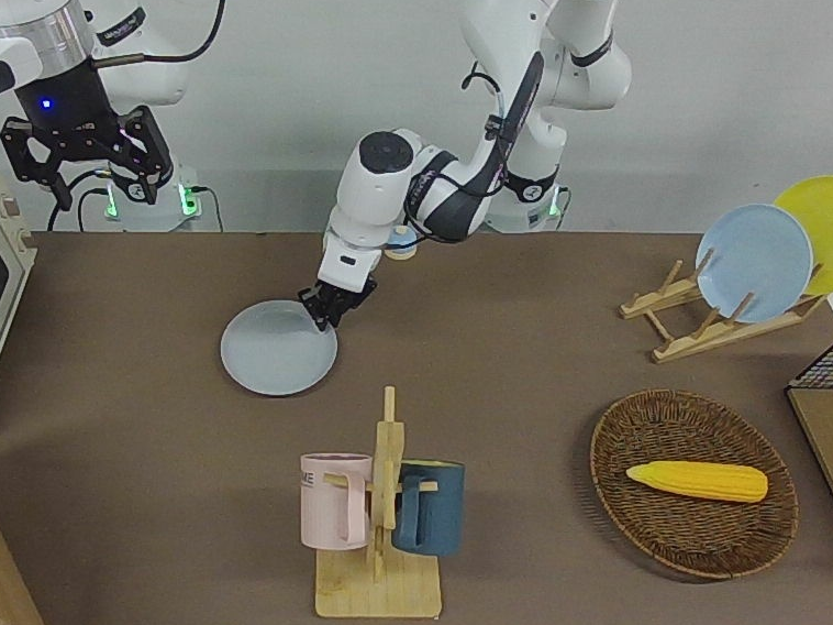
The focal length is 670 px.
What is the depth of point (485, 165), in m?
0.877
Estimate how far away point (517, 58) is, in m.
0.833
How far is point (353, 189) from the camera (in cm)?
85.0
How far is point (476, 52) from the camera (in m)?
0.855
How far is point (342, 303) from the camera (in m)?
1.065
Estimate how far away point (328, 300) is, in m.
1.037
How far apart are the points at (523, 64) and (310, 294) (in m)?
0.424
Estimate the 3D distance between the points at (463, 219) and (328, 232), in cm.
18.5
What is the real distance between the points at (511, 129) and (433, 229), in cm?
16.0
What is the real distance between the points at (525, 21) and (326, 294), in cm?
44.7
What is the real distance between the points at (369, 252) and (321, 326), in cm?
21.0
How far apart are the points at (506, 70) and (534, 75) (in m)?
0.037
